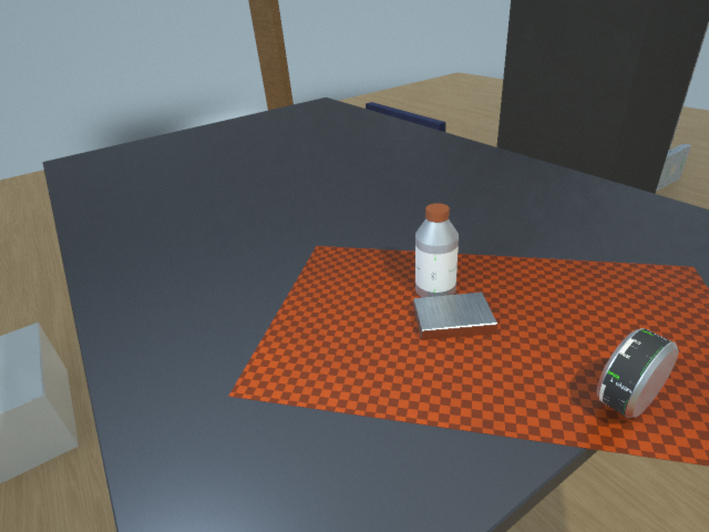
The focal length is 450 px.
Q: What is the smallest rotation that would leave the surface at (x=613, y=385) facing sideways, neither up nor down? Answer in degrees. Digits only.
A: 12
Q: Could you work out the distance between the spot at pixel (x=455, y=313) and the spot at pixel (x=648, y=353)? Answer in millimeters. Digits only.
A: 218
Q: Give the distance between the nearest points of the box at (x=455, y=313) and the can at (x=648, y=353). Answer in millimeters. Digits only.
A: 135
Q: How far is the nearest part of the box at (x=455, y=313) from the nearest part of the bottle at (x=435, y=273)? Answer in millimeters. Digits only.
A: 11
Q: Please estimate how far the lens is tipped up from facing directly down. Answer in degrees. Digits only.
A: 57
